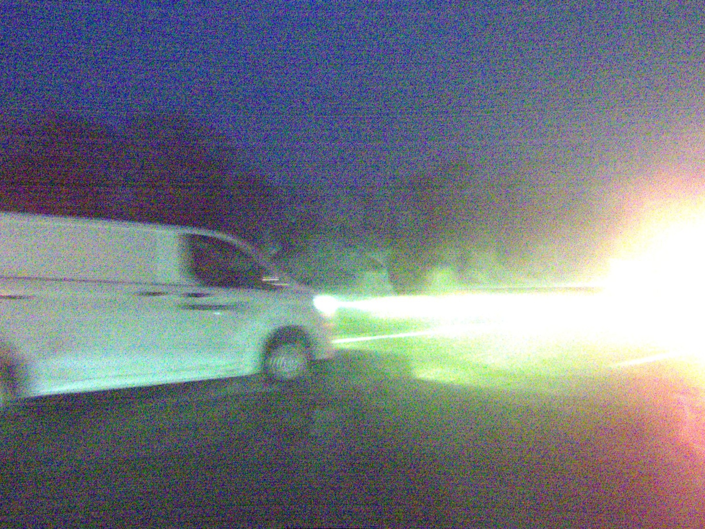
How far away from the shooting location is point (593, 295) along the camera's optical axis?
1654cm

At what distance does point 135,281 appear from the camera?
4611mm

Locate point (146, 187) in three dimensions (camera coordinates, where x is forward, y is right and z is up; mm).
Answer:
(33386, -16204, 5799)

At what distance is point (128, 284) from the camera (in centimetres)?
454

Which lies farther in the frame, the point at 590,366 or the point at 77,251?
the point at 590,366

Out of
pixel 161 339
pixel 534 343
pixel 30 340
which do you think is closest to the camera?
pixel 30 340

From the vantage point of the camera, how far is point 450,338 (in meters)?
9.12

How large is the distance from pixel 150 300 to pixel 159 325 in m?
0.29

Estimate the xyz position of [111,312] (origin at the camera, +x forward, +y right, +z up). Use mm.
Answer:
(4276, -2438, -463)

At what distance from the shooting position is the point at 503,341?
8.73m

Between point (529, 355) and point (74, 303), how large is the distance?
6.83m

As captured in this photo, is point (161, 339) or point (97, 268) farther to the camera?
point (161, 339)

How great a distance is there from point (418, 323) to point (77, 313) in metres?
8.32

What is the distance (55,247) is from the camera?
405 centimetres

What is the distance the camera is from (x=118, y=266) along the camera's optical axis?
167 inches

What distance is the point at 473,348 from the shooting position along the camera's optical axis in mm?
8078

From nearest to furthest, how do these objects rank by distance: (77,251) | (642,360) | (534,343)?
(77,251), (642,360), (534,343)

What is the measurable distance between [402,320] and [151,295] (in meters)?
7.20

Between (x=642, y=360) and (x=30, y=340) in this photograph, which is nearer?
(x=30, y=340)

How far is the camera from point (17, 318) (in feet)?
12.6

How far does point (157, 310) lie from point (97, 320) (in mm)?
623

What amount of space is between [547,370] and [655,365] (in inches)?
73.1

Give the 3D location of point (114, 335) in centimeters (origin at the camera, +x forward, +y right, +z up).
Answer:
(427, -240, -69)
